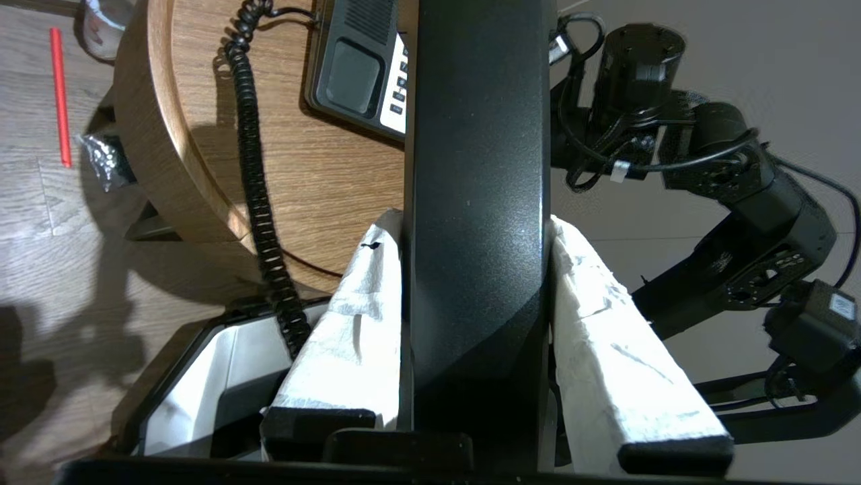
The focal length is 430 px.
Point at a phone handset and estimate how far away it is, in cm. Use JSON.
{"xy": [477, 202], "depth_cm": 11.9}
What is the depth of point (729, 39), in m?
0.879
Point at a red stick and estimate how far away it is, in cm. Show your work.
Pixel: (60, 93)
Edge pixels: (55, 28), (66, 166)
Size in the image = √((66 − 55)² + (166 − 28)²) = 138 px
Physical size ≈ 24.2 cm
Depth = focal length × physical size / size in the image = 430 × 24.2 / 138 = 75.4 cm
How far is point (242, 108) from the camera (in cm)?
32.5
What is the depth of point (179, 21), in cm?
32.3
